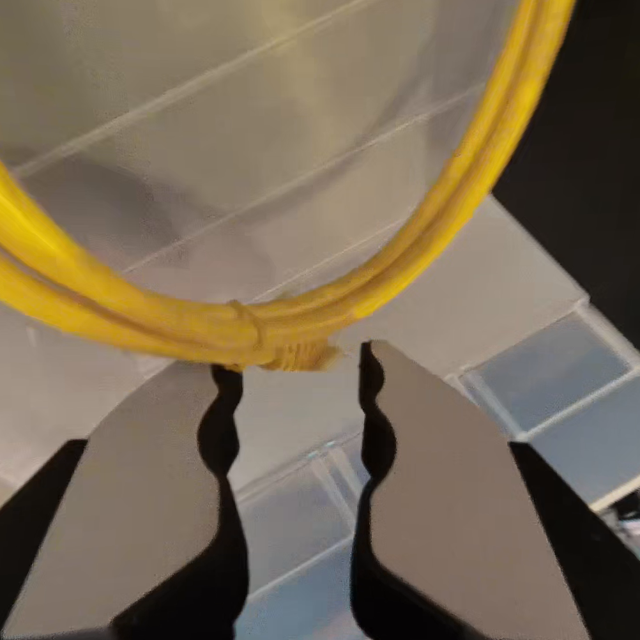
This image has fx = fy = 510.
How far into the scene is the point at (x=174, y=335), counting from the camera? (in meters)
about 0.093 m
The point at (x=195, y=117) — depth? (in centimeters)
about 11.4 cm
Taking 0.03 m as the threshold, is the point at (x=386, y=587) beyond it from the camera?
yes
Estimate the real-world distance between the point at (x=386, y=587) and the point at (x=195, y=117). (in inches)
about 3.9 in
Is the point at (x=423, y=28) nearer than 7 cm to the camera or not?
no
